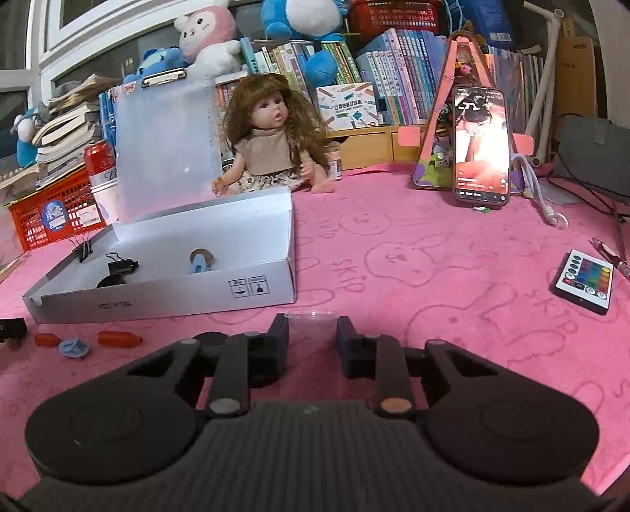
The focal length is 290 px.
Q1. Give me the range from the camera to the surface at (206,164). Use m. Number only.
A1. 0.512

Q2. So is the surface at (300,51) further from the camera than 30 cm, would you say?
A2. yes

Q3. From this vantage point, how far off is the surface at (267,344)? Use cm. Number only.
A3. 9.7

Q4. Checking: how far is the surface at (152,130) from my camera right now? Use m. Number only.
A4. 0.496

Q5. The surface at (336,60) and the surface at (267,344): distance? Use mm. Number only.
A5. 649

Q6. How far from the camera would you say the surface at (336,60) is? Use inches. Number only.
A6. 21.8

